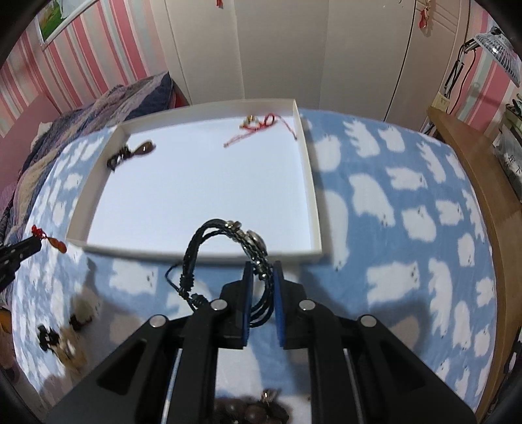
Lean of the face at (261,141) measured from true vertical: 90 deg
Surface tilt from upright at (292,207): 89 deg
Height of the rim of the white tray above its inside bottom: 31mm
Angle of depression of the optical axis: 62 deg
